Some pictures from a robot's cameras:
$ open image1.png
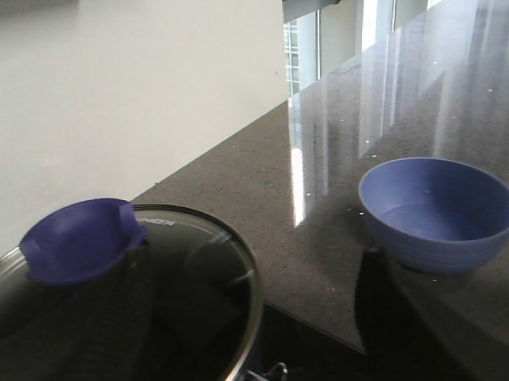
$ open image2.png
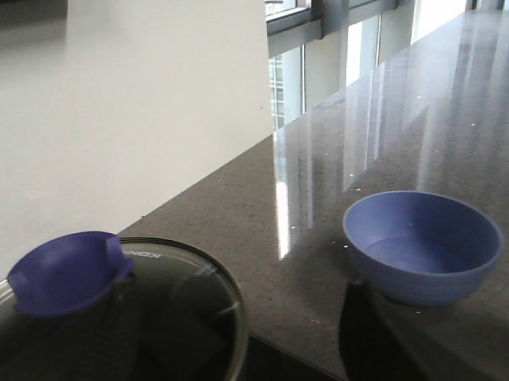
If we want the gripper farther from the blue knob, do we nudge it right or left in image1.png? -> right
